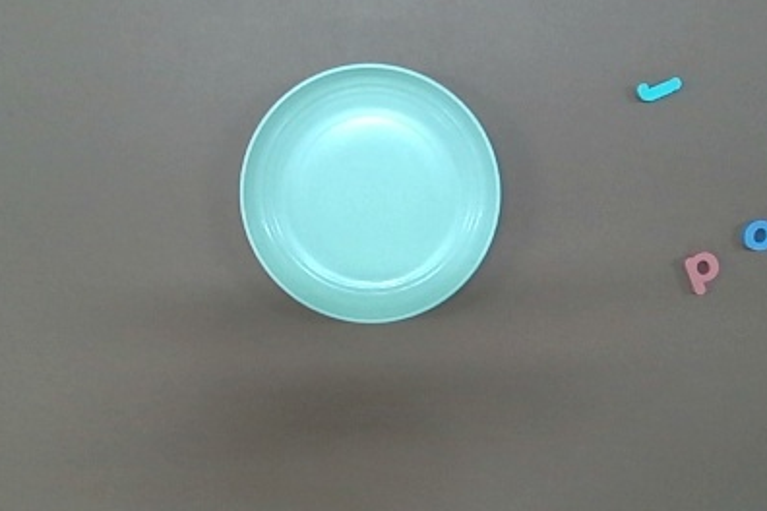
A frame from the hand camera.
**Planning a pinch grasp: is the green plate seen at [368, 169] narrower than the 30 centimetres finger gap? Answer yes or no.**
yes

